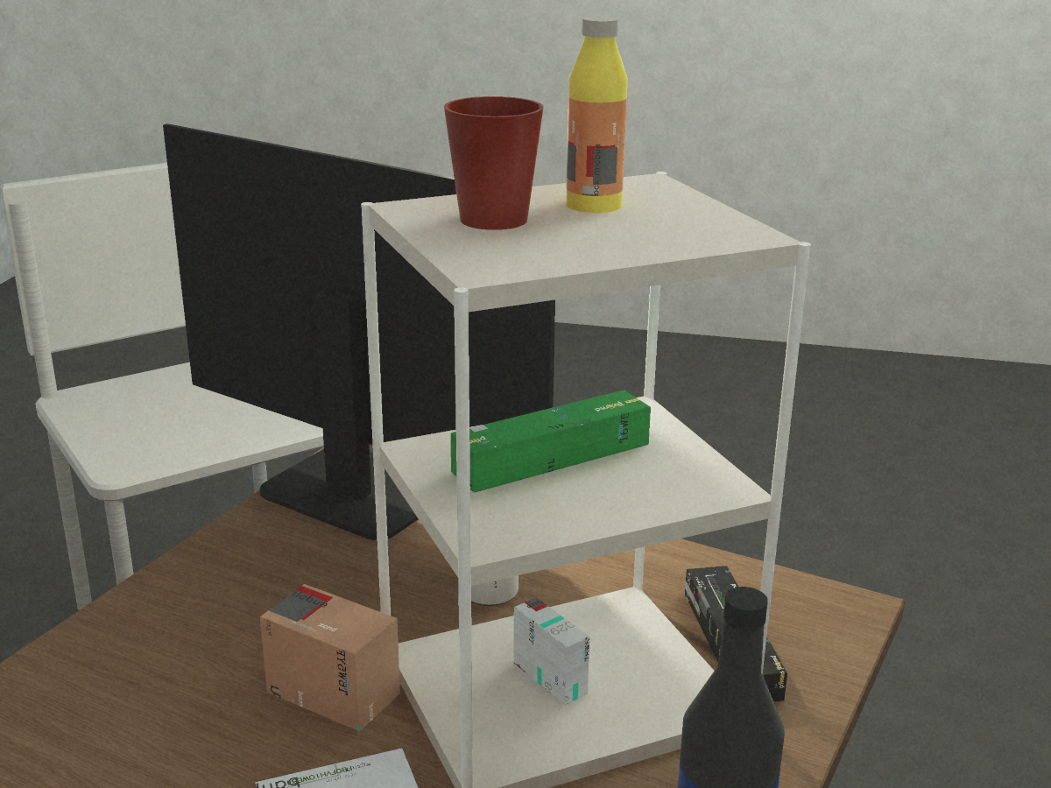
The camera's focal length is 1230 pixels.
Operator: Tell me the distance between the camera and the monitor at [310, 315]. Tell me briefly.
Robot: The depth of the monitor at [310, 315] is 1.55 m.
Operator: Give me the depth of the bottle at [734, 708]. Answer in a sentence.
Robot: Relative to the camera, the bottle at [734, 708] sits at a depth of 0.89 m.
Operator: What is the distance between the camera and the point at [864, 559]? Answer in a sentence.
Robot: Looking through the camera, the point at [864, 559] is about 2.61 m away.
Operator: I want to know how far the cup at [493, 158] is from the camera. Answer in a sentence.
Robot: The camera is separated from the cup at [493, 158] by 0.99 m.
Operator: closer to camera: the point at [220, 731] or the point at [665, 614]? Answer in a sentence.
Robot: The nearer to the camera, of the point at [220, 731] and the point at [665, 614], is the point at [220, 731].
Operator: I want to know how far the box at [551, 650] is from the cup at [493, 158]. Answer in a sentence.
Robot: The cup at [493, 158] lies at a distance from the box at [551, 650] of about 0.49 m.
